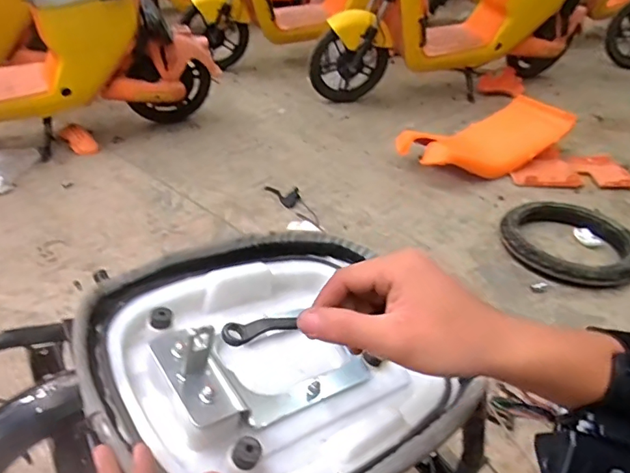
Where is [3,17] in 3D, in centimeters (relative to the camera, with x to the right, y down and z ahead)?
(-124.5, -87.5, 184.6)

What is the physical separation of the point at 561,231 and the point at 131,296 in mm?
1367

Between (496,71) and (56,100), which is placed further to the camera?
(496,71)

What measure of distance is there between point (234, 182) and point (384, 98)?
0.915 metres

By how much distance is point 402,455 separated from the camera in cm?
35.7

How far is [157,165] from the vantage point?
68.53 inches

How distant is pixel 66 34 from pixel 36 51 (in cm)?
62.1

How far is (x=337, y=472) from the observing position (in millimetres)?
353

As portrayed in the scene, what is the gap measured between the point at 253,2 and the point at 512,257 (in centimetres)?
162.9

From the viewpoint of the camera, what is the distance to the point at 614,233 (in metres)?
1.428

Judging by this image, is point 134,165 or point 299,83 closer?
point 134,165

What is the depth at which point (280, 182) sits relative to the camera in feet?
5.536

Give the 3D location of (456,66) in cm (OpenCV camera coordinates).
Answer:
(60.3, -72.8, 214.4)

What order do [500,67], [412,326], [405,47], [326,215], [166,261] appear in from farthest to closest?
[500,67] → [405,47] → [326,215] → [166,261] → [412,326]

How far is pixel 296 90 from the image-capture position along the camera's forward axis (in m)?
2.205

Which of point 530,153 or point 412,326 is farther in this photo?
point 530,153

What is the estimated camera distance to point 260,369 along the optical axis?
0.442 metres

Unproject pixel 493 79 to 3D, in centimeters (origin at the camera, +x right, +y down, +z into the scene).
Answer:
(79.1, -70.1, 224.3)

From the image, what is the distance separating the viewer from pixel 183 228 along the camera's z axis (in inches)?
57.69

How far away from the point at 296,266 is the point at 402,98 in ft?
5.978

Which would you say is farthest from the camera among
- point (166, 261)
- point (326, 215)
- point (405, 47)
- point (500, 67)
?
point (500, 67)

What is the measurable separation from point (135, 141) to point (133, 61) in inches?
12.09

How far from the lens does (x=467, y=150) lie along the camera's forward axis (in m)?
1.715
